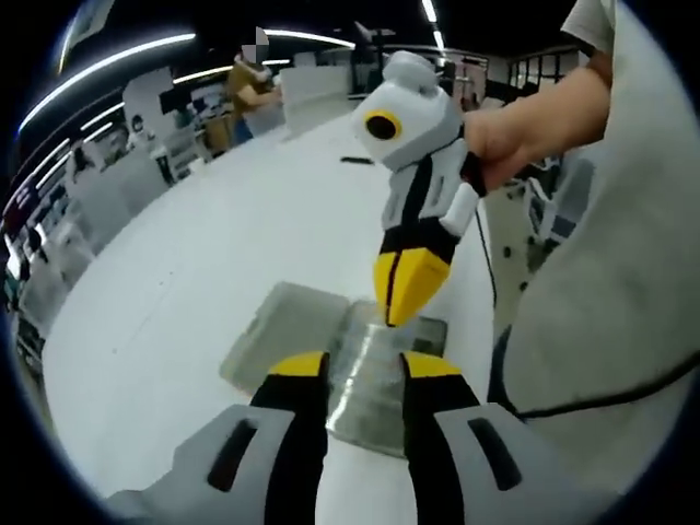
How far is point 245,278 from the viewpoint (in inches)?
14.57

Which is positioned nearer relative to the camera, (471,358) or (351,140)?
(471,358)

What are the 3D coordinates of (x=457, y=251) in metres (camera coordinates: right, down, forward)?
(0.179, -0.005, 0.403)

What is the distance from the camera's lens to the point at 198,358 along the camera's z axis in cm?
25.6

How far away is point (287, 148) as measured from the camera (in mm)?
899

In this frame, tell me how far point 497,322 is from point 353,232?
3.534 ft

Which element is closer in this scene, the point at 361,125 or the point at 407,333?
the point at 361,125

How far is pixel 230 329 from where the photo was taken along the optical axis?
0.296m

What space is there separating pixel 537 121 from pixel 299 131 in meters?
1.137

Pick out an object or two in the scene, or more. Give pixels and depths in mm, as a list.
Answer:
- table [186,273]: 379 mm

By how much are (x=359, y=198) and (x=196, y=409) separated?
0.531 m

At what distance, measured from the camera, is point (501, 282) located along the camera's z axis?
1.267 m

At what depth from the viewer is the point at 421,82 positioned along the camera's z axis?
13.1cm

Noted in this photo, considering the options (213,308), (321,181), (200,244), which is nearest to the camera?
(213,308)

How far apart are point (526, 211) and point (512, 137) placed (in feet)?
4.635

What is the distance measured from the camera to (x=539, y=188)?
0.991m

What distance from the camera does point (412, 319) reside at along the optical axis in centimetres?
26.7

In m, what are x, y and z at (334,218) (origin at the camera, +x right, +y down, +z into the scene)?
(-0.056, -0.076, 0.486)
